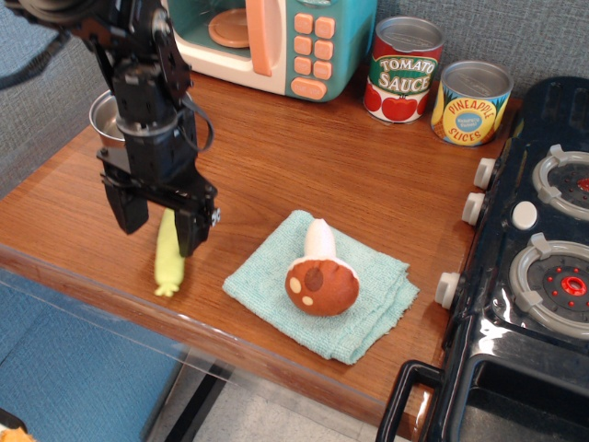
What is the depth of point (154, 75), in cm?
34.0
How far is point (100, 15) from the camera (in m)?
0.275
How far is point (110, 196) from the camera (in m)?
0.421
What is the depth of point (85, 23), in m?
0.281
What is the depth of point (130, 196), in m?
0.428
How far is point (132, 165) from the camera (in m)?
0.391
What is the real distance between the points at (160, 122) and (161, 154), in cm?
2.4
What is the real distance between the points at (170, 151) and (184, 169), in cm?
2.1
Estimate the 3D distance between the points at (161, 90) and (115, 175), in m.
0.093
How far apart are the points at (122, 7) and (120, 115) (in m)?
0.086
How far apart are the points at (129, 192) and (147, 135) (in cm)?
8.2
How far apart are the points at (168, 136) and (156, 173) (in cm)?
2.7
